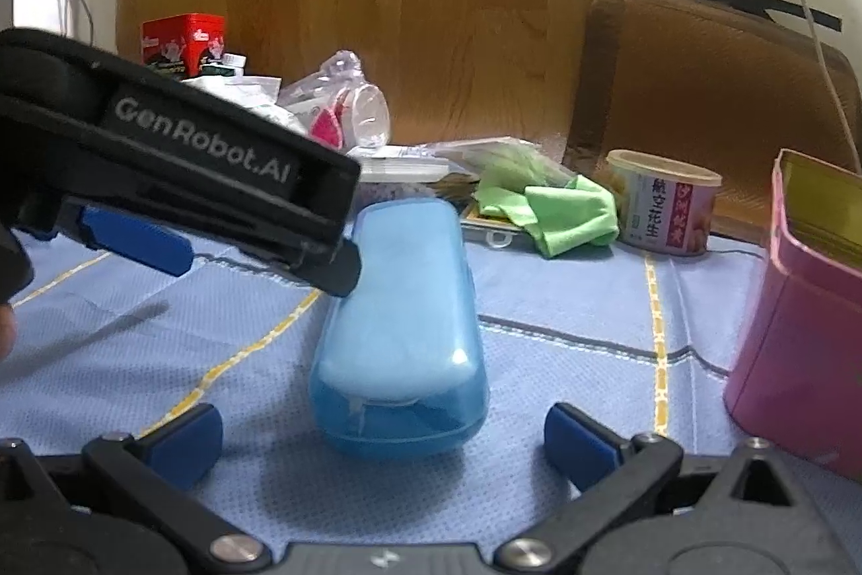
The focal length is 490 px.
Q: If the light green cloth at [561, 219] gets towed away from the middle of the image, which side goes last, left or right?
A: left
Q: Suppose a fan blew on the light green cloth at [561, 219] from the side that faces away from the centre of the picture. Which way would it get pushed, left or right?
A: left
